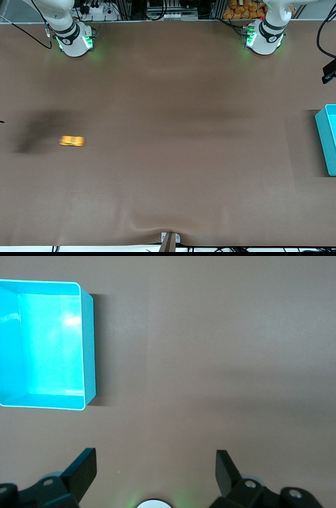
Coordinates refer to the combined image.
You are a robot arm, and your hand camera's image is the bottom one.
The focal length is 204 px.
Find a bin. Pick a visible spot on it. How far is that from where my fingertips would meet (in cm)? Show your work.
Where the fingertips would meet: at (156, 461), depth ≈ 16.4 cm
Bin: at (89, 350), depth ≈ 57.6 cm
Forward = object depth − fingertip depth = 57.6 − 16.4 = 41.2 cm
Right of the fingertips ≈ -21.7 cm
Down from the fingertips ≈ -15.7 cm
Total distance = √(forward² + right² + down²) = √(41.2² + (-21.7)² + (-15.7)²) = 49.1 cm
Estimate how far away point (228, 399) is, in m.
0.629
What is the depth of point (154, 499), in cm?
70.7
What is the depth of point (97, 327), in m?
0.596
